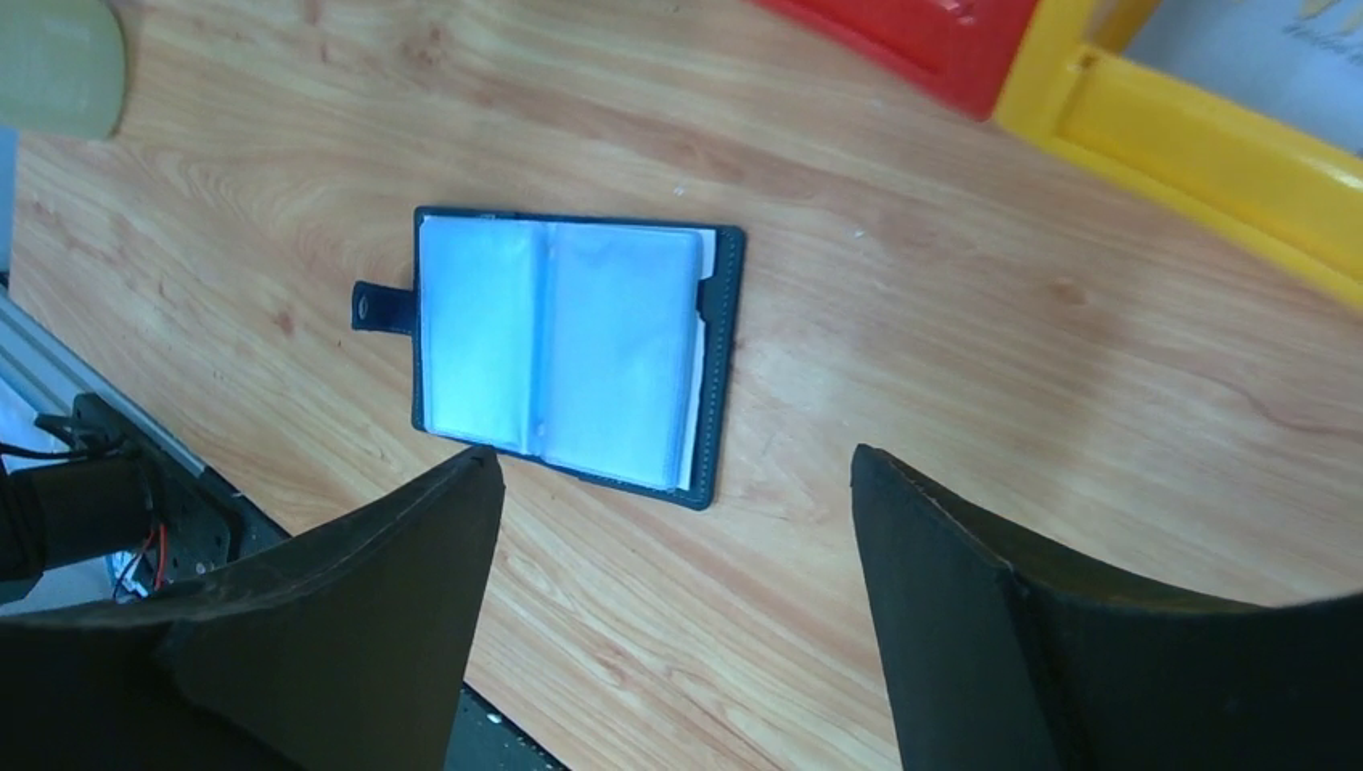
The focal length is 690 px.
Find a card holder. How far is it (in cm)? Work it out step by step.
Pixel: (560, 365)
Edge pixels: (526, 457), (555, 218)
Size in the image = sqrt((555 - 526)**2 + (457 - 218)**2) = 241 px
Physical size ~ 9.8 cm
Depth = focal length * physical size / size in the image = 690 * 9.8 / 241 = 28.1 cm
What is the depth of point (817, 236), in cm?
23.0
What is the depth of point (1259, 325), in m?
0.176
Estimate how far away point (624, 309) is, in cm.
25.7
